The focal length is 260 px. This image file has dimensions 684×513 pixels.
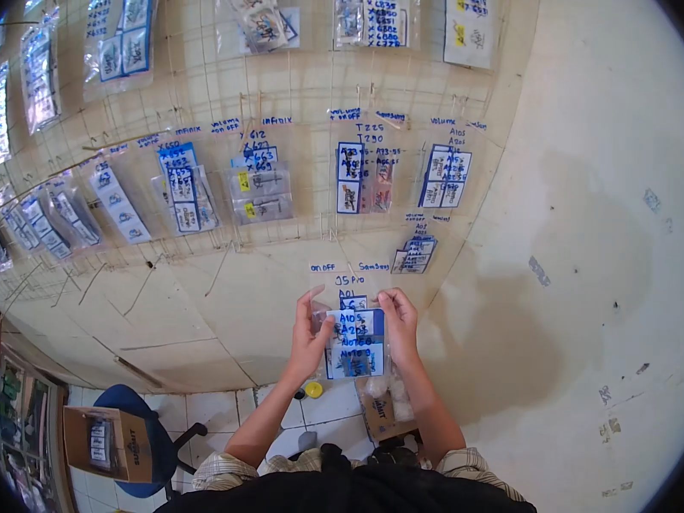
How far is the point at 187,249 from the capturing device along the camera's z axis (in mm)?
483

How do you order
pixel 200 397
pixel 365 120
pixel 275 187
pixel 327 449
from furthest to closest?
pixel 200 397 → pixel 327 449 → pixel 275 187 → pixel 365 120

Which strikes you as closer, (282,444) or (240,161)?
(240,161)

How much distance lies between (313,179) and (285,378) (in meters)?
0.332

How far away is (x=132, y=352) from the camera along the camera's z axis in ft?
2.252

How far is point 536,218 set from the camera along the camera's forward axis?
0.426 metres

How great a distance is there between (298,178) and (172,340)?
700 mm

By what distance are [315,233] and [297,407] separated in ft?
3.396

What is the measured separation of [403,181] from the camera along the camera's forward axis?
49.4cm

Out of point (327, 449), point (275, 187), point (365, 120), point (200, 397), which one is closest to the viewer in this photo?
point (365, 120)

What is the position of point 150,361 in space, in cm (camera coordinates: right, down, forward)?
(-75.0, 42.2, 77.0)

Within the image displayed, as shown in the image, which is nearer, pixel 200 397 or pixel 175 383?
pixel 175 383

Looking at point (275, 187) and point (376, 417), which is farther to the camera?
point (376, 417)

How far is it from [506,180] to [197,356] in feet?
3.677

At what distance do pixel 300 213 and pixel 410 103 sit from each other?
289 millimetres

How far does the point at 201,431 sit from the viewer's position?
960 mm

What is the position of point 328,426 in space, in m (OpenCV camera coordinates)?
(-0.062, 0.845, 1.101)

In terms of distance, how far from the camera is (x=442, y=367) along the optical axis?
0.855 meters

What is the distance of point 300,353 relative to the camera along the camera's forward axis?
36.1cm

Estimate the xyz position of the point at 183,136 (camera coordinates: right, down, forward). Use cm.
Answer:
(-23.4, -17.5, 30.6)

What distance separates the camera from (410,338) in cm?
36.4

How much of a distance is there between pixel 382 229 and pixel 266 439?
1.550 feet

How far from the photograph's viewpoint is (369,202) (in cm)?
47.1
